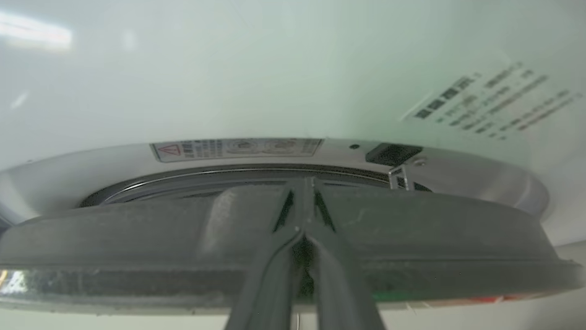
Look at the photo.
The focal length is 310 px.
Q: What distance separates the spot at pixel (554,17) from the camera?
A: 8.4 cm
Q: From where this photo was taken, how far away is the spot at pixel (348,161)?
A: 17.7 cm
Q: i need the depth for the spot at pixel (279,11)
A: 7.6 cm
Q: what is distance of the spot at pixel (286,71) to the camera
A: 9.4 cm
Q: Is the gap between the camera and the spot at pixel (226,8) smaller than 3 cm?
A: No
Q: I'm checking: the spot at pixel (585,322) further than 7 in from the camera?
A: Yes
